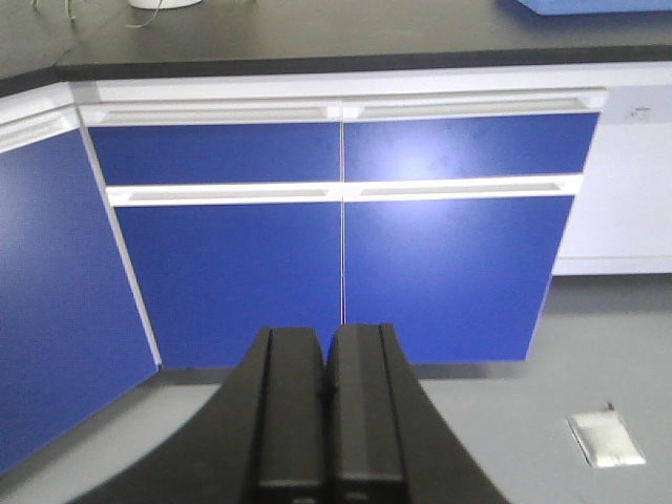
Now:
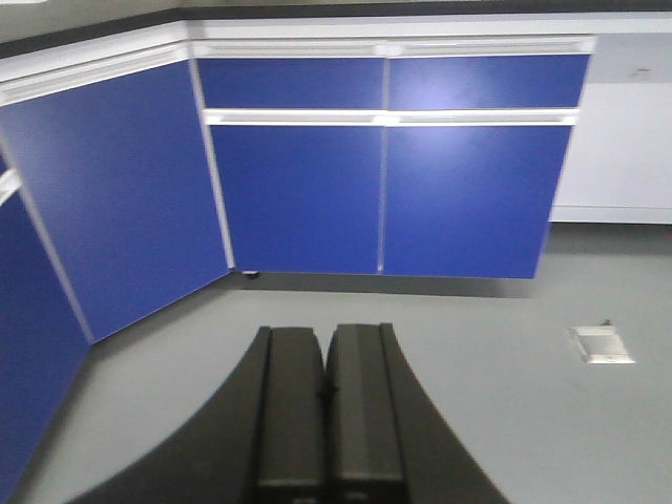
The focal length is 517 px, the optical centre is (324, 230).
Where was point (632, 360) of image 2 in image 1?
[642, 459]
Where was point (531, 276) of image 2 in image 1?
[523, 357]
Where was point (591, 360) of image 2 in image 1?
[597, 463]
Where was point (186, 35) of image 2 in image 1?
[71, 98]
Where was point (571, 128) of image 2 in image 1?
[574, 198]
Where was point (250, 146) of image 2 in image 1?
[171, 229]
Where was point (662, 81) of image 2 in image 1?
[660, 120]
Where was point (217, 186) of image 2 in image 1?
[133, 276]
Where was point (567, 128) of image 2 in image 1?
[569, 198]
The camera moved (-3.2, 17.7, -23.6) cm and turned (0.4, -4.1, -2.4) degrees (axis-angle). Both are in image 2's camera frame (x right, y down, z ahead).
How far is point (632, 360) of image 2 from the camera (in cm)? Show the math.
Same point in image 1: (642, 459)
Lens distortion: small
Without the rotation = (642, 459) rotated by (-0.4, 4.1, 2.4) degrees = (686, 489)
Shift in y = 489 - 360 = 129 px
Pixels from centre = 489 - 230 = 259 px
Depth = (focal length * move down - pixels from centre * move ahead) / shift = (517 * 17.7 - 259 * (-23.6)) / 129 = (9150.9 - (-6112.4)) / 129 = 15263.3 / 129 = 118.3 cm
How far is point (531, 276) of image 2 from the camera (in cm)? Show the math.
Same point in image 1: (523, 357)
Lens distortion: small
Without the rotation = (523, 357) rotated by (-0.4, 4.1, 2.4) degrees = (561, 374)
Shift in y = 374 - 276 = 98 px
Pixels from centre = 374 - 230 = 144 px
Depth = (focal length * move down - pixels from centre * move ahead) / shift = (517 * 17.7 - 144 * (-23.6)) / 98 = (9150.9 - (-3398.4)) / 98 = 12549.3 / 98 = 128.1 cm
